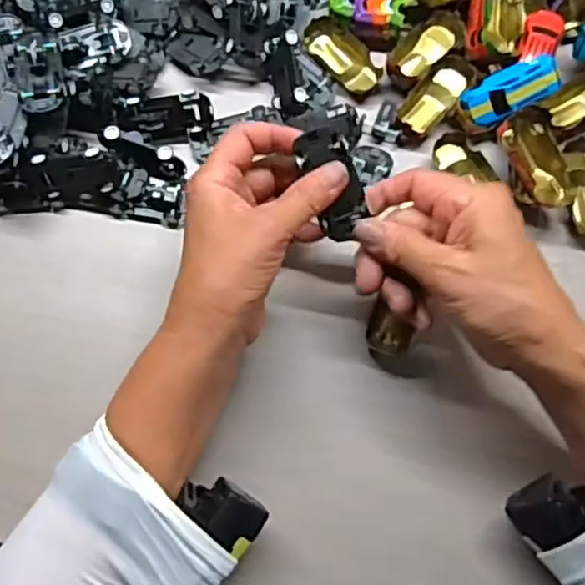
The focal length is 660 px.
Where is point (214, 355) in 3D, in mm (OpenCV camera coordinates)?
(-40, 32, 336)

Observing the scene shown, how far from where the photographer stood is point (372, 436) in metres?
0.423

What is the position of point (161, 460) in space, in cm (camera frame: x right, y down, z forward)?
(-6.7, 8.5, 33.6)

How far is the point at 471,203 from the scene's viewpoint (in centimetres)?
34.5

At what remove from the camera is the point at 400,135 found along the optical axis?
45.8 cm

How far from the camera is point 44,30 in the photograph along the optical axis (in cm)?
43.3

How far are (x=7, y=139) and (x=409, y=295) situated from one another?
267mm

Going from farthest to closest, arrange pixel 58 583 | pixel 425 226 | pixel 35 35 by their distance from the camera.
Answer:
1. pixel 35 35
2. pixel 425 226
3. pixel 58 583

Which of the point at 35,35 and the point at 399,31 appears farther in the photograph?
the point at 399,31

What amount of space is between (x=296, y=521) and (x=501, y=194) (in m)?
0.225

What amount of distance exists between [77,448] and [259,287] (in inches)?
4.98

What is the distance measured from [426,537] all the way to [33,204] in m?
0.326

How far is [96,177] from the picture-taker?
422 mm

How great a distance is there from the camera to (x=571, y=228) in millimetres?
454

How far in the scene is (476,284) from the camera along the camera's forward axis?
33.0 cm

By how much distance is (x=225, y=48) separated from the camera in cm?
46.0

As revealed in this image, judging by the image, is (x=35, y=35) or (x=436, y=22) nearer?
(x=35, y=35)

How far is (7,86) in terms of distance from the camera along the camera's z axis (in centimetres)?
41.6

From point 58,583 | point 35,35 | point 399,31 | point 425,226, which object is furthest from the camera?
point 399,31

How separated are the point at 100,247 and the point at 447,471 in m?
0.260

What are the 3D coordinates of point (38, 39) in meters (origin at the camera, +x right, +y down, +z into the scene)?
(-0.168, -0.168, 0.416)

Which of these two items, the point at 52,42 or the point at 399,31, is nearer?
the point at 52,42

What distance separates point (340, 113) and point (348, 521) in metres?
0.263
